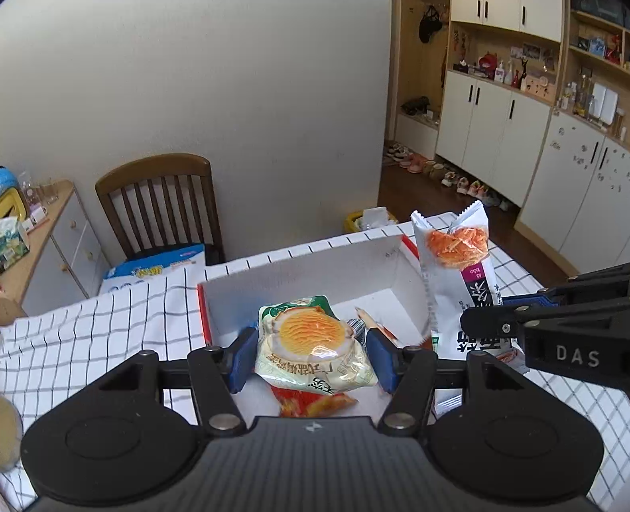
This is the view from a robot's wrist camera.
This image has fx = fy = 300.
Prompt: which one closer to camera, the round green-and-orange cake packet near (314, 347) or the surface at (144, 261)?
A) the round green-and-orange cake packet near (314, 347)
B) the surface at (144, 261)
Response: A

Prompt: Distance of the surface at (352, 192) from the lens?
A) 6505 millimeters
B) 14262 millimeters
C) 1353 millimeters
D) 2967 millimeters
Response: C

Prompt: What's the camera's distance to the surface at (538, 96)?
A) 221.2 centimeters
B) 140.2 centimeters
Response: B

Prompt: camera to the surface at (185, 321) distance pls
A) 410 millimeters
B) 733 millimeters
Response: A

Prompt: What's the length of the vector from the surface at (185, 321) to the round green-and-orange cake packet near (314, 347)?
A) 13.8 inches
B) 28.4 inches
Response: A

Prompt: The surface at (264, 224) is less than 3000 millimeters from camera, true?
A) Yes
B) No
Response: A

